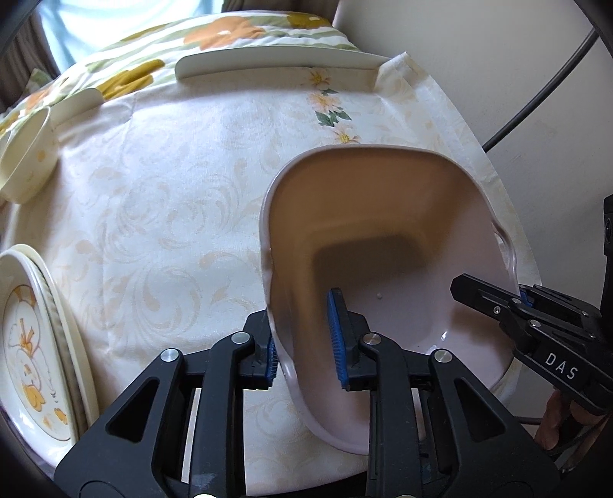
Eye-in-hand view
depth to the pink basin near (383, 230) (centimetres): 15.8
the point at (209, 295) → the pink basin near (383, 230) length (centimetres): 12.1
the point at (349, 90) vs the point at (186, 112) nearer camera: point at (186, 112)
